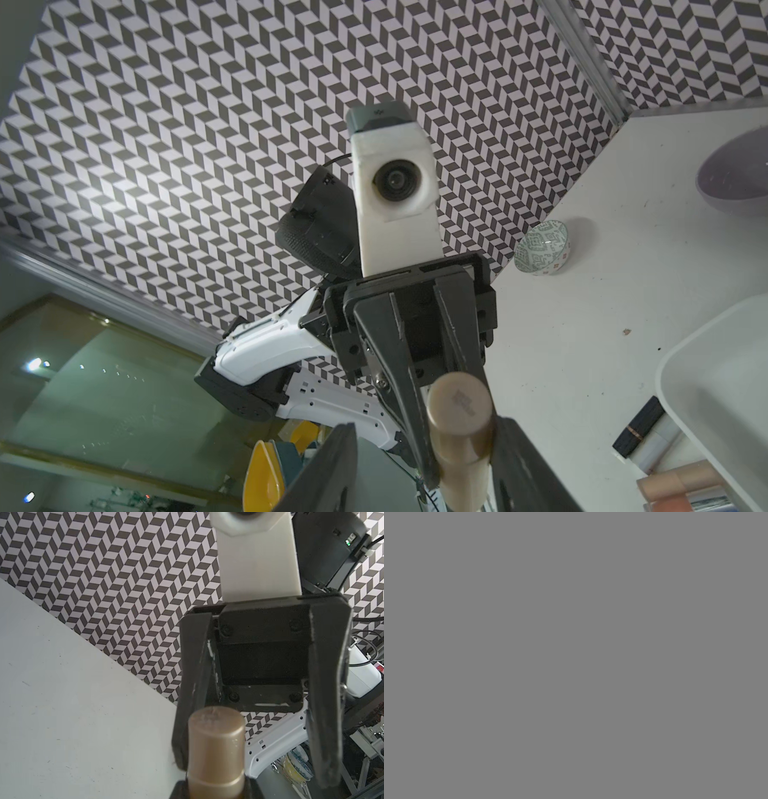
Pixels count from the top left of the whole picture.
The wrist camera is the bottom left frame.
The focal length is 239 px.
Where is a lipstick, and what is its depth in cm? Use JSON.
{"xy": [215, 768], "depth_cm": 7.9}
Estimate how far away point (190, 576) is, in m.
0.649
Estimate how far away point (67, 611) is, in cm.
68.8
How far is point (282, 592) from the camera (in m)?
0.147
